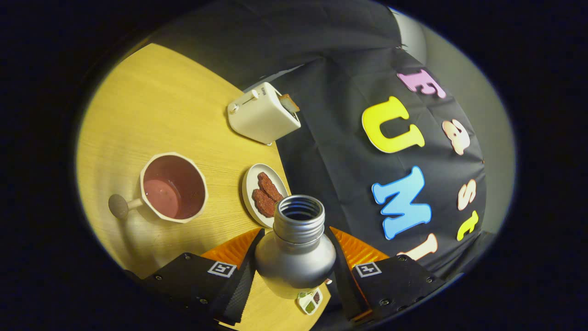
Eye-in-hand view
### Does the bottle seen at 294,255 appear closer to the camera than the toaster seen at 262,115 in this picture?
yes

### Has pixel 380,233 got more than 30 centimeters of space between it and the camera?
yes

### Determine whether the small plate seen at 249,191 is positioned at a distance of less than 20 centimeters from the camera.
no

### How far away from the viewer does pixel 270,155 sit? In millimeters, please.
599 millimeters

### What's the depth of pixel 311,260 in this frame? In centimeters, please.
8.6 centimeters

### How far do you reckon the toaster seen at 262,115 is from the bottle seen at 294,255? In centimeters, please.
41.7 centimeters

